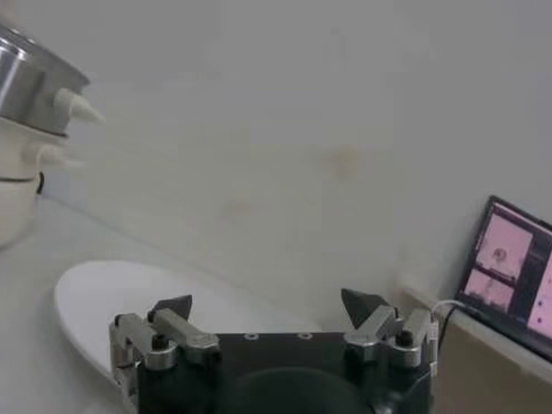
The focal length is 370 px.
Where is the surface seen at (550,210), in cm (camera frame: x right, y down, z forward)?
(60.8, 0.9, 85.6)

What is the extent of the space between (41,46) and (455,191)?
0.783 m

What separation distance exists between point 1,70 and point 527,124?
93.3 cm

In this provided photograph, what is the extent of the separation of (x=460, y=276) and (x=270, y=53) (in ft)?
1.979

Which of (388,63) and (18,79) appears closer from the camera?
(18,79)

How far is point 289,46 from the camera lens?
73.3cm

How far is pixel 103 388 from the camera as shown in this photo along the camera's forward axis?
0.278 meters

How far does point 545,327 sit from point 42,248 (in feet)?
3.202

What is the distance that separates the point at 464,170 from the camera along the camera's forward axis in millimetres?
814

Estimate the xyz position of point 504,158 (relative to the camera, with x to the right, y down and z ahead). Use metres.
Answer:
(0.488, -0.105, 0.824)

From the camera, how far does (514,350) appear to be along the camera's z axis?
20.78 inches

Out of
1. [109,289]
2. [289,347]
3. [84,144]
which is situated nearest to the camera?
[289,347]

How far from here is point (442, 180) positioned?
80.9 cm

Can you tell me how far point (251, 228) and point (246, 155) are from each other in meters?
0.148

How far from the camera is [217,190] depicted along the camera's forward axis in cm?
74.3

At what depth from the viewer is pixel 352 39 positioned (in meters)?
0.748

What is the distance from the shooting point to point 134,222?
2.368 ft

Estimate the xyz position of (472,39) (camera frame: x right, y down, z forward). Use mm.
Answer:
(400, -341, 784)

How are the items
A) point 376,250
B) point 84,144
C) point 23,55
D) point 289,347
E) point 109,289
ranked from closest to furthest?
point 289,347
point 23,55
point 109,289
point 84,144
point 376,250

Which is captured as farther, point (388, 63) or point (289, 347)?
point (388, 63)

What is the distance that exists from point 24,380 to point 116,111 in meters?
0.573

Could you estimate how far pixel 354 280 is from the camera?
31.79 inches
